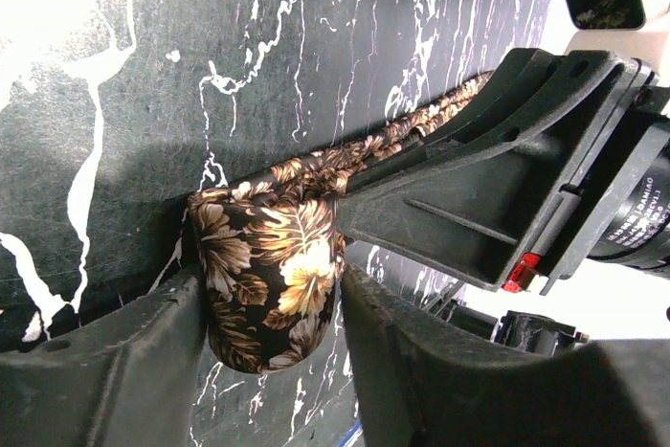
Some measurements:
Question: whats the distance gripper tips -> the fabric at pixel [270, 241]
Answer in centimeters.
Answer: My estimate: 3.4cm.

